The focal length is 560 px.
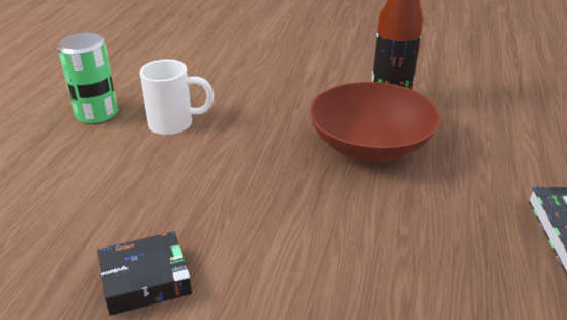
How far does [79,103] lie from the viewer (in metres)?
0.799

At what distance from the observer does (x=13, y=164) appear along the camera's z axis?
0.740 meters

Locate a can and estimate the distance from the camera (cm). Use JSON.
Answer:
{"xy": [88, 78], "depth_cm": 77.6}

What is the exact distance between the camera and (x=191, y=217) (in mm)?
654

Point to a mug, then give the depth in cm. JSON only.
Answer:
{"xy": [170, 96], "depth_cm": 76.8}

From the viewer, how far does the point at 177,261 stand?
1.835 ft

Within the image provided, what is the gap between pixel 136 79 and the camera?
94.3 cm

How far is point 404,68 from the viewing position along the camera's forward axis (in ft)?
2.647

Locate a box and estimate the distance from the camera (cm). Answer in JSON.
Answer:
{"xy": [143, 272], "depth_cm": 54.6}

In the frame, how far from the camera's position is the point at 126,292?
0.525 metres

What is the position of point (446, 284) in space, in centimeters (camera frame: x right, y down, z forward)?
(16.4, 12.6, 57.7)

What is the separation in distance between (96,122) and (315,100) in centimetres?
32.8

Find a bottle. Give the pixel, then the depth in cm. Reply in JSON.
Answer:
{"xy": [400, 23], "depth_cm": 76.8}

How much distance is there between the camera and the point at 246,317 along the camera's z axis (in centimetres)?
53.7

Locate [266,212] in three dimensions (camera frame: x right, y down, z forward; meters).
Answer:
(-0.021, 0.063, 0.663)
